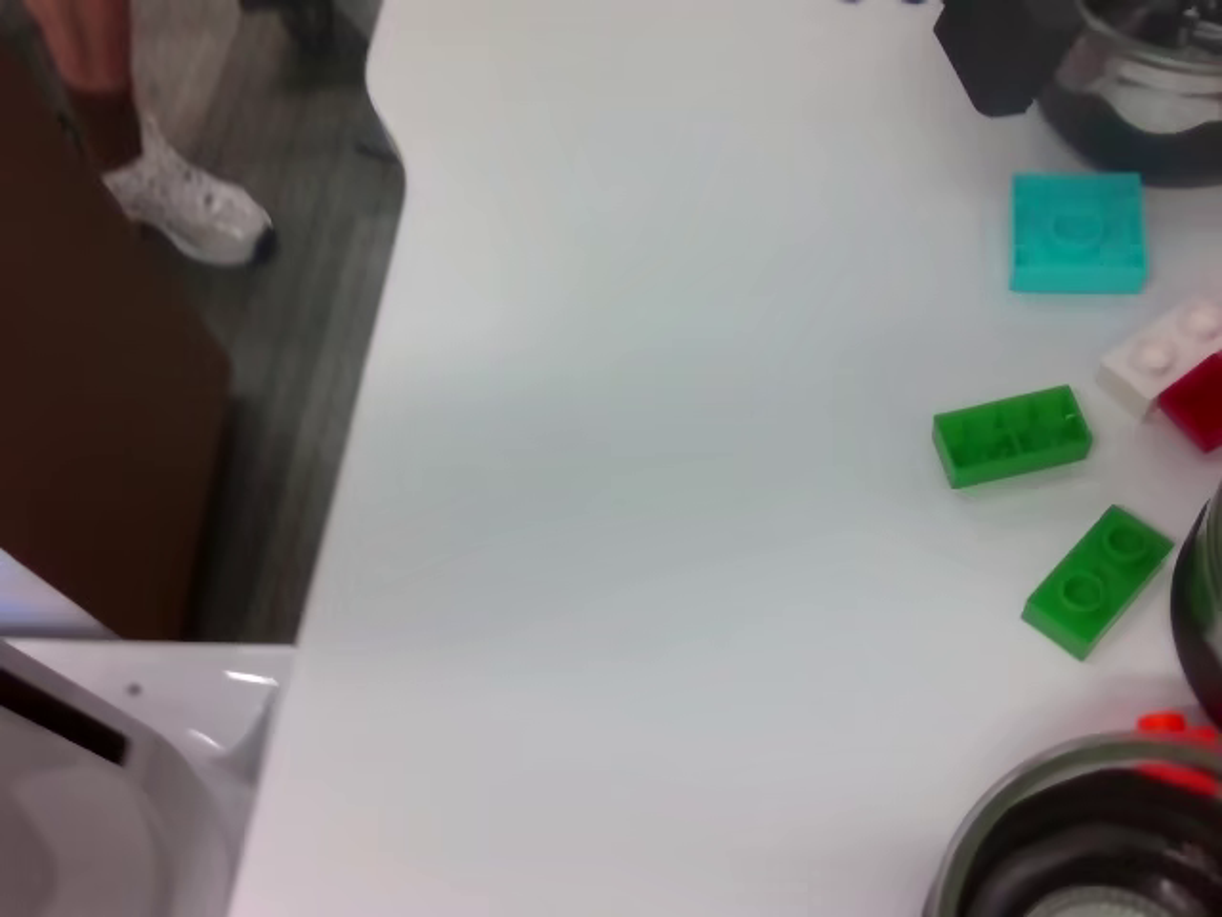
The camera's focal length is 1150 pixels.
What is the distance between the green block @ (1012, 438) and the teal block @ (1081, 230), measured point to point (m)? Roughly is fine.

0.06m

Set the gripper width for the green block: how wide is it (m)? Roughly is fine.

0.02m

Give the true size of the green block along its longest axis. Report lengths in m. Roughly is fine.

0.03m

